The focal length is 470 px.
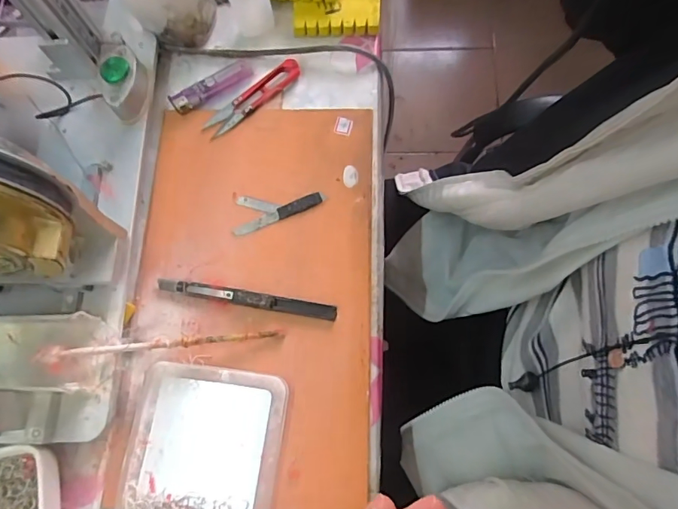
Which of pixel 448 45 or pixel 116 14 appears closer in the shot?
pixel 116 14

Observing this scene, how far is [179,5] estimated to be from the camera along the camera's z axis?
398 millimetres

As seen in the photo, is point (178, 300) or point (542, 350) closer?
point (542, 350)

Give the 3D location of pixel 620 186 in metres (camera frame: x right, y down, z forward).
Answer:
(0.148, -0.036, 0.245)

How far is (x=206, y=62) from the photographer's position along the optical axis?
1.444ft

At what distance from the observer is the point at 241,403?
0.344 m

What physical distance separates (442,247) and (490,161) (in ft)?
0.382

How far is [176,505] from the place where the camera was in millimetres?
325

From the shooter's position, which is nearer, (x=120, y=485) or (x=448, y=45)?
(x=120, y=485)

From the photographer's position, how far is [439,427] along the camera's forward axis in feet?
1.266

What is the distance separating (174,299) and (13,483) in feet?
0.535

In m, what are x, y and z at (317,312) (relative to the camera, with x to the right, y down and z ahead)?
(-0.016, 0.045, 0.361)

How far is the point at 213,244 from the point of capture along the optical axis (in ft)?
1.256

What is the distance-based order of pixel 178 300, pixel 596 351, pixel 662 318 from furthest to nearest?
pixel 178 300 → pixel 596 351 → pixel 662 318

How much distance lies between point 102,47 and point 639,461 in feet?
1.639

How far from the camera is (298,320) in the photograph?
360 mm

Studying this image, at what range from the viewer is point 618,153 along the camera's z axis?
246 mm

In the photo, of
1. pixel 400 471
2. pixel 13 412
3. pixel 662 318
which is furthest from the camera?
pixel 400 471

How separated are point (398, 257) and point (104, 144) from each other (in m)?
0.293

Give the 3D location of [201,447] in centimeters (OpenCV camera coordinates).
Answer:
(-9.9, 13.9, 33.7)

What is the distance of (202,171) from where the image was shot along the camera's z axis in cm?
40.7

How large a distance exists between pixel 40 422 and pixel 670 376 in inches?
15.02

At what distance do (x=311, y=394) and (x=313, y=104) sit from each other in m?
0.250
